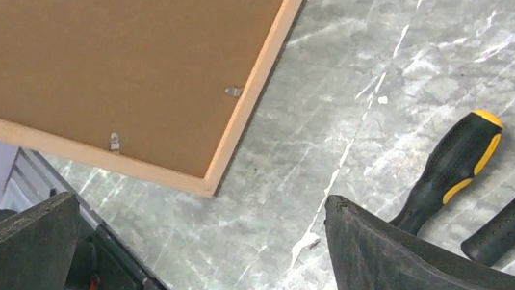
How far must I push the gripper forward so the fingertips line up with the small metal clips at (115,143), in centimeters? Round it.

15

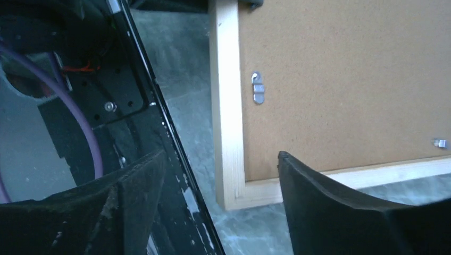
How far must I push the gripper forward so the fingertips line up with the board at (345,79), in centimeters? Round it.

11

